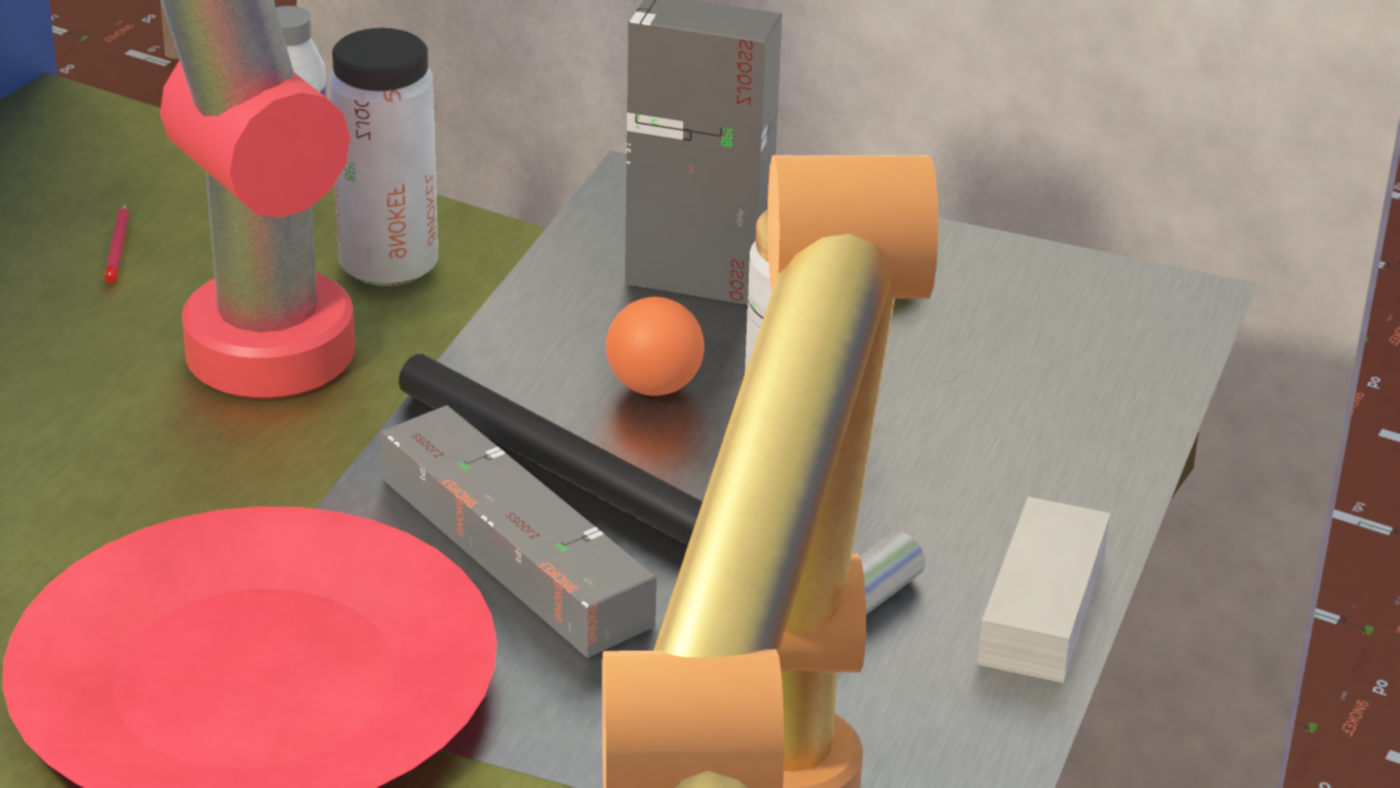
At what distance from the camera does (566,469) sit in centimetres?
158.0

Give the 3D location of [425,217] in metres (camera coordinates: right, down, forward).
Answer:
(-0.167, -0.107, 1.743)

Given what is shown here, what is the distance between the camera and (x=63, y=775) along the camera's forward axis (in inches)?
54.59

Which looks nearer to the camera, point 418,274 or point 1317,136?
point 418,274

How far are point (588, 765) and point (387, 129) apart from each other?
0.466 meters

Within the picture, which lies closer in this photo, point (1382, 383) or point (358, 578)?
point (358, 578)

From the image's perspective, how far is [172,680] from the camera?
4.725ft

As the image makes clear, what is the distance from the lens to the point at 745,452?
1.005 m

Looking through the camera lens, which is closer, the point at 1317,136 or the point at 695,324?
the point at 695,324

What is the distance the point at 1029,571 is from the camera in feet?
4.893

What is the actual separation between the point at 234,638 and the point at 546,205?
32.68 inches

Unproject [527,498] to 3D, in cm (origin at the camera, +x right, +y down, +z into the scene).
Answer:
(-9.2, 5.5, 152.5)

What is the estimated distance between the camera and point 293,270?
5.372 feet

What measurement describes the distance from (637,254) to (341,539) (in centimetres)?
32.2

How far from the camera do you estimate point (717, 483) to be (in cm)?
100.5

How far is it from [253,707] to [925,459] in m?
0.418

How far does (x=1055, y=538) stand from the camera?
1.516 metres
